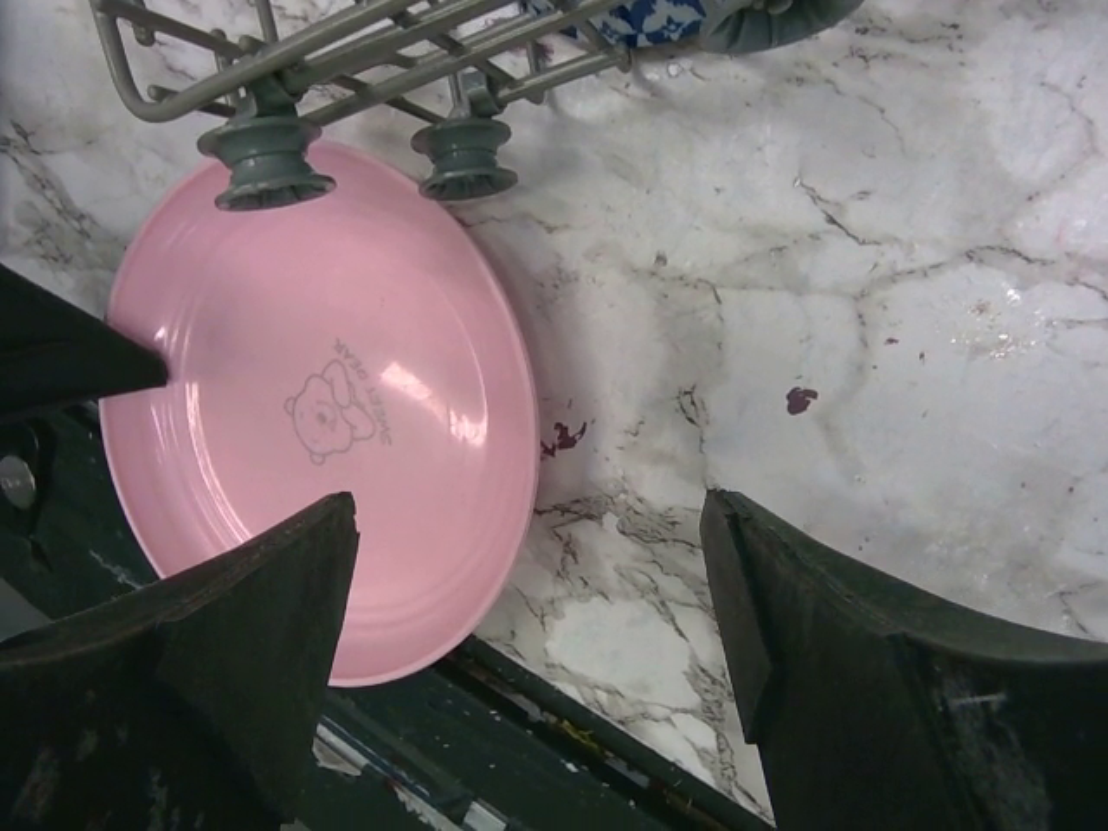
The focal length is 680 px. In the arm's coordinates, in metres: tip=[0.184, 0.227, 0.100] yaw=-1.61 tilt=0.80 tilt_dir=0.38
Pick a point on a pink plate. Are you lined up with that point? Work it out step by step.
Pink plate: at (336, 336)
Spot straight below the gripper: (644, 441)
Gap right in the picture: about -0.123 m
Gap up in the picture: about 0.036 m
Picture right, in the arm's axes = (cos(yaw), sin(yaw)) = (cos(-1.61), sin(-1.61)) = (-0.039, -0.999)
Picture up, in the arm's axes = (-sin(yaw), cos(yaw)) = (0.999, -0.039)
Move = gap right * picture right + gap up * picture up = -0.123 * (-0.039, -0.999) + 0.036 * (0.999, -0.039) = (0.041, 0.121) m
Target = tip + move = (0.184, 0.227) + (0.041, 0.121) = (0.225, 0.348) m
Distance to move = sqrt(0.041^2 + 0.121^2) = 0.128 m
Lined up (within 0.02 m)? 0.128 >= 0.02, so no
